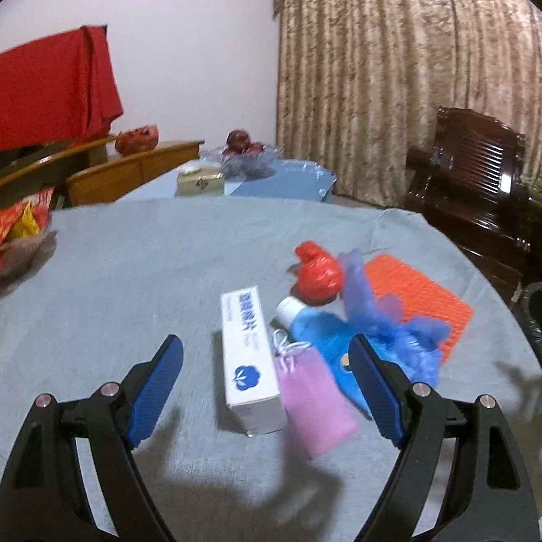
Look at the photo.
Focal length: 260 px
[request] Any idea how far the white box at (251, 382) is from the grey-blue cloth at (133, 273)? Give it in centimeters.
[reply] 27.1
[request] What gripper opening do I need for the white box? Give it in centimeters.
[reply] 3.1
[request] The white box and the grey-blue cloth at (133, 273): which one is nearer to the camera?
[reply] white box
